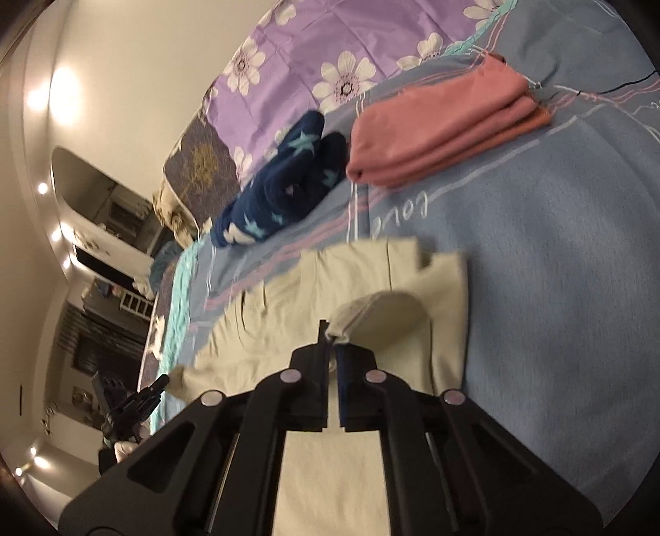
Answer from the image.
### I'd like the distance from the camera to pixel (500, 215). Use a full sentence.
The z-distance from the camera to pixel (500, 215) is 14.3 cm.

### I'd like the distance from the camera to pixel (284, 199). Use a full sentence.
The z-distance from the camera to pixel (284, 199) is 35.1 cm.

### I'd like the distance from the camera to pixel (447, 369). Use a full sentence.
The z-distance from the camera to pixel (447, 369) is 12.5 cm.

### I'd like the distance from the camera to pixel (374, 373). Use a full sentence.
The z-distance from the camera to pixel (374, 373) is 8.2 cm.

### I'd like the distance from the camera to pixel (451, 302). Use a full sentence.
The z-distance from the camera to pixel (451, 302) is 14.2 cm.

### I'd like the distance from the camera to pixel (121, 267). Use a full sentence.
The z-distance from the camera to pixel (121, 267) is 248.6 cm.

